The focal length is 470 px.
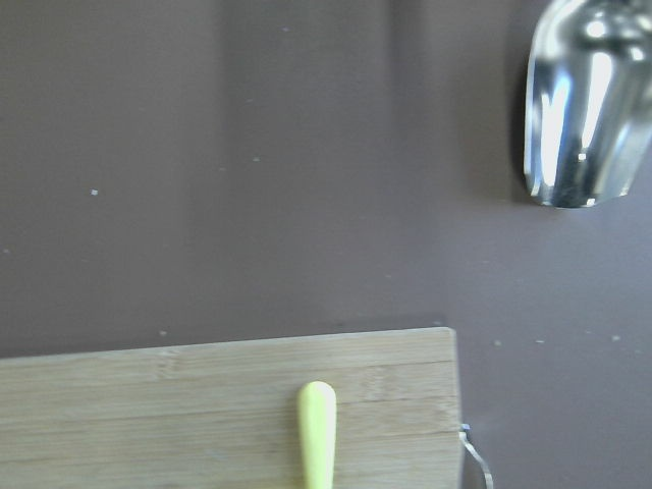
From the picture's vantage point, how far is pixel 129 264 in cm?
32.4

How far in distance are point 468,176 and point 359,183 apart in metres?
0.076

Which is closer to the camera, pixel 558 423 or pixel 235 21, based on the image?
pixel 558 423

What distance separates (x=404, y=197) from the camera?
0.328m

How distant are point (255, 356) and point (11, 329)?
0.560 ft

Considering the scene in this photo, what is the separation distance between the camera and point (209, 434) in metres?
0.299

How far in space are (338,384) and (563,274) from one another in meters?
0.172

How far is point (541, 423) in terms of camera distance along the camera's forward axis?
12.47 inches

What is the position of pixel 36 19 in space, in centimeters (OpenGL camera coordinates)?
(-20.9, 16.0, -33.6)

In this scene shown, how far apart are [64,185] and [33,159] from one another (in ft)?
0.098

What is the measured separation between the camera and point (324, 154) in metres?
0.330

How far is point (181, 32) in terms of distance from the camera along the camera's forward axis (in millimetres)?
336

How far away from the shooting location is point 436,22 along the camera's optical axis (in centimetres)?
33.7

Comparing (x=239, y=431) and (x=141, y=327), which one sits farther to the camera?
(x=141, y=327)

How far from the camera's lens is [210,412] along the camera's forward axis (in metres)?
0.300

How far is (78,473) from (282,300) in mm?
167

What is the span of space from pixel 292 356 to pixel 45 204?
0.663 feet

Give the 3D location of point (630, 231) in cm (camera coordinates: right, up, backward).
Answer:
(21.0, 0.8, -32.7)

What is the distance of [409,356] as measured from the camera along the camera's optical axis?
30.4 centimetres

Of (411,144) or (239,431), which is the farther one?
(411,144)

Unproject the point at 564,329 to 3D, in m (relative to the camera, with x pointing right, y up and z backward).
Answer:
(0.162, -0.059, -0.322)
